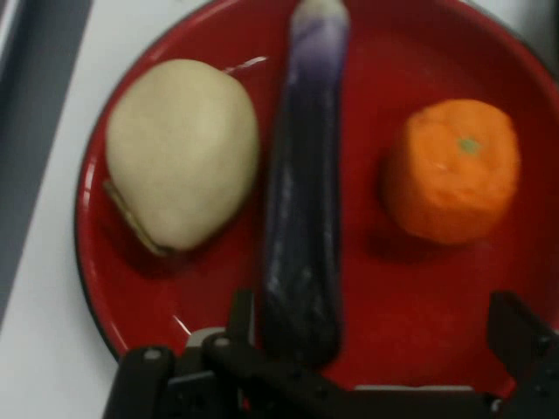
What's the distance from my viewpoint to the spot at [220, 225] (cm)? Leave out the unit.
26.5
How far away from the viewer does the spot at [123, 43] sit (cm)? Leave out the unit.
33.5
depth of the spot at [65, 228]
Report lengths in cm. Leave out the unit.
30.6
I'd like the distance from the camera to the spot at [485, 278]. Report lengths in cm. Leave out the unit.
25.7
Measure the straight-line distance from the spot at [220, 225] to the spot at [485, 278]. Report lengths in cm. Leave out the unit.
13.2
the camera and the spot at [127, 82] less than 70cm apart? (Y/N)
Y
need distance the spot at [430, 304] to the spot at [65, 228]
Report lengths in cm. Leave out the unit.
20.5
